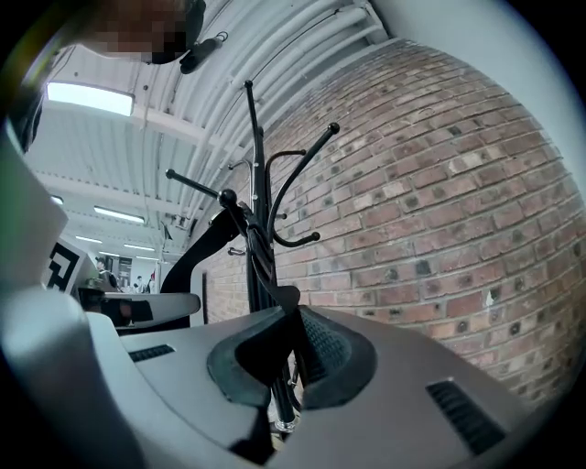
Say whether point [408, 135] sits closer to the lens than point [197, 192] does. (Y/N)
Y

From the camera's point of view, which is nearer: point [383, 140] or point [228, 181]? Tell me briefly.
Depth-wise, of point [383, 140] and point [228, 181], the nearer is point [383, 140].

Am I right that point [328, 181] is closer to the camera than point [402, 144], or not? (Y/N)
N

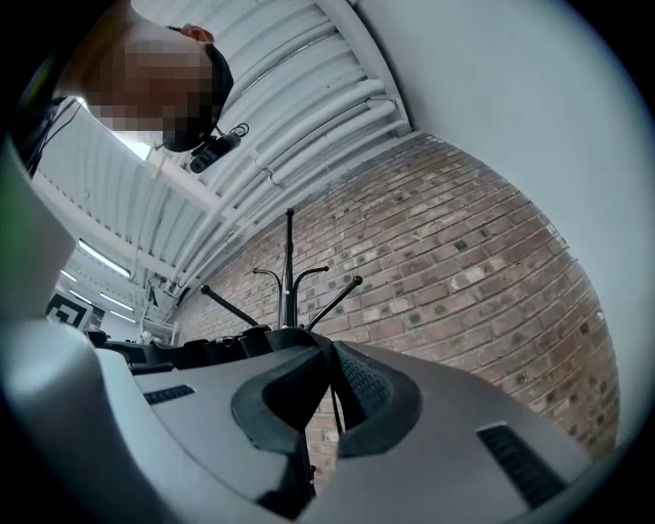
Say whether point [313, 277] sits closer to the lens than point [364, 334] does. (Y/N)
N

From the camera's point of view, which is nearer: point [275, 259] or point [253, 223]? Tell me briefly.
Depth-wise, of point [275, 259] and point [253, 223], the nearer is point [275, 259].

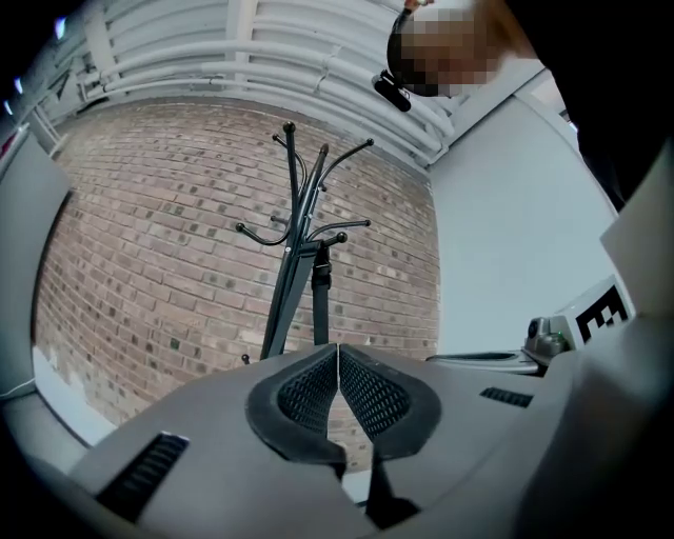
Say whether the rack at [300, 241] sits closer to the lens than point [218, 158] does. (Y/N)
Y

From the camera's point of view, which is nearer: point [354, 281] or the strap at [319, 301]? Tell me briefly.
Depth-wise, of point [354, 281] and the strap at [319, 301], the nearer is the strap at [319, 301].

